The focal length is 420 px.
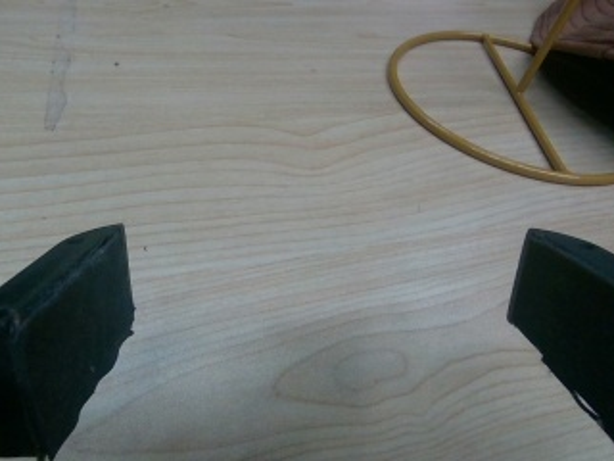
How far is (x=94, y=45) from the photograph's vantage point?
254 mm

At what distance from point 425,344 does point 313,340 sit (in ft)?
0.129

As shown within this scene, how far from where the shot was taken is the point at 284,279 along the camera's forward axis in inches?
6.20

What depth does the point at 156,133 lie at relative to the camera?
20.4cm

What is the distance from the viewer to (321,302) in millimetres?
153

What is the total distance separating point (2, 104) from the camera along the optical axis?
204 mm

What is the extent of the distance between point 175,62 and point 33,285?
8.72 inches

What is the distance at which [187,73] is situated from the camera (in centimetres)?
24.4

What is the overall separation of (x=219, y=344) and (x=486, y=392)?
3.50 inches

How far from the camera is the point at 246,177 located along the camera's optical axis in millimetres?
192

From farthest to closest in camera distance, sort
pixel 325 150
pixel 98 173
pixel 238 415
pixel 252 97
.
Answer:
1. pixel 252 97
2. pixel 325 150
3. pixel 98 173
4. pixel 238 415

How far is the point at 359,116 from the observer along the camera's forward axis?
0.237 m

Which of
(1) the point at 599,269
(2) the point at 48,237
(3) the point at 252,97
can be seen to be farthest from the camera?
(3) the point at 252,97

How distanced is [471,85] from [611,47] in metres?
0.074

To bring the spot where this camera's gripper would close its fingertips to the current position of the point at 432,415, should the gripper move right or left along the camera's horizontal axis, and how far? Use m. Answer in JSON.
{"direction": "right", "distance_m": 0.036}

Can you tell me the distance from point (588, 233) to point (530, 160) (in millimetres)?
51

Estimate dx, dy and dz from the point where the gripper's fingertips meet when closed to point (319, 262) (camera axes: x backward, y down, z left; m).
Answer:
(-0.051, 0.005, -0.002)

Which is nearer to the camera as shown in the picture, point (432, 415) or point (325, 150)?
point (432, 415)

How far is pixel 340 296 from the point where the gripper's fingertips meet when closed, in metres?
0.047

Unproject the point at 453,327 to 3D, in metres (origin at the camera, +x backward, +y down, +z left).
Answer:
(-0.154, 0.035, -0.053)

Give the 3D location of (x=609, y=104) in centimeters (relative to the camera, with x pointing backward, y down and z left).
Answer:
(-28.3, -8.2, -19.7)

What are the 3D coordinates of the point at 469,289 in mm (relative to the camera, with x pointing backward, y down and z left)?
(-167, 23, -63)

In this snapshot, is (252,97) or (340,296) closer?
(340,296)

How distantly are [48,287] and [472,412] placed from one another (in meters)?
0.127

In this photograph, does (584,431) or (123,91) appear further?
(123,91)

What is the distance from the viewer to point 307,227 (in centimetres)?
17.7

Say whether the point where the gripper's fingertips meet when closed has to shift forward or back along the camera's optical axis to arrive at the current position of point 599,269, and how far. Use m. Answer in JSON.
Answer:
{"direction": "back", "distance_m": 0.037}
